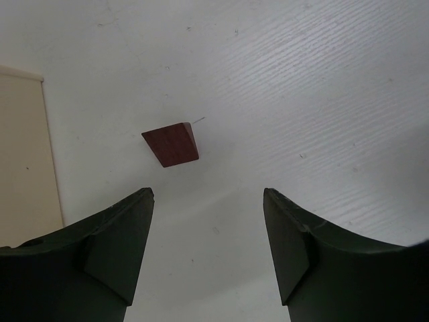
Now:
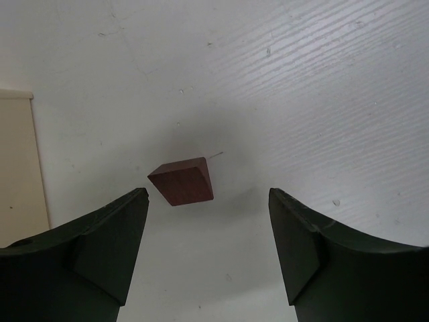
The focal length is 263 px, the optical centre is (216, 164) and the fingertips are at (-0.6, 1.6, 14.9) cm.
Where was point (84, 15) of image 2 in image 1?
[85, 9]
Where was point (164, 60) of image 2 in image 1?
[152, 43]
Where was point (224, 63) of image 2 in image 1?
[201, 43]
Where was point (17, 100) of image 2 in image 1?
[30, 81]
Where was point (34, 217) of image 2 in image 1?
[45, 186]
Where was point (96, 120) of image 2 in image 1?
[97, 96]
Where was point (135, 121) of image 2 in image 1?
[129, 95]
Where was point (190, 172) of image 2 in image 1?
[178, 129]
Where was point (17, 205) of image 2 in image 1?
[31, 167]
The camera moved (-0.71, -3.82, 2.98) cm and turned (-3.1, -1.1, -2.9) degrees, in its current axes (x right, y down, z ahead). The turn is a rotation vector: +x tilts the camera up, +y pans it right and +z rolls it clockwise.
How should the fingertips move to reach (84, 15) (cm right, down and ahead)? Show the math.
Same point in image 1: (85, 9)
Lens distortion: small
Corrected for the turn = (85, 9) rotated by (3.1, 1.1, 2.9) degrees = (95, -16)
Disparity in y = -16 - 15 = -31 px
Pixels from centre = -16 - 164 = -180 px
Depth = (focal length × move down - pixels from centre × move ahead) / disparity = (263 × (-3.82) - (-180) × 2.98) / (-31) = (-1004.66 - (-536.4)) / (-31) = -468.26 / (-31) = 15.1 cm
Right of the camera ≈ -7.7 cm
Down from the camera ≈ -8.8 cm
From the fingertips = (right, down, depth) - fingertips = (-7.7, -8.8, 15.1) - (-0.6, 1.6, 14.9) = (-7.1, -10.4, 0.2) cm
Between the fingers? no
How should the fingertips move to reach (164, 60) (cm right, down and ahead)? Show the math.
Same point in image 1: (152, 43)
Lens distortion: small
Corrected for the turn = (152, 43) rotated by (3.1, 1.1, 2.9) degrees = (162, 23)
Disparity in y = 23 - 60 = -37 px
Pixels from centre = 23 - 164 = -141 px
Depth = (focal length × move down - pixels from centre × move ahead) / disparity = (263 × (-3.82) - (-141) × 2.98) / (-37) = (-1004.66 - (-420.18)) / (-37) = -584.48 / (-37) = 15.8 cm
Right of the camera = (x - centre x) × depth / focal length = (164 - 216) × 15.8 / 263 = -3.1 cm
Down from the camera = (y - centre y) × depth / focal length = (60 - 164) × 15.8 / 263 = -6.2 cm
From the fingertips = (right, down, depth) - fingertips = (-3.1, -6.2, 15.8) - (-0.6, 1.6, 14.9) = (-2.5, -7.8, 0.9) cm
Between the fingers? no
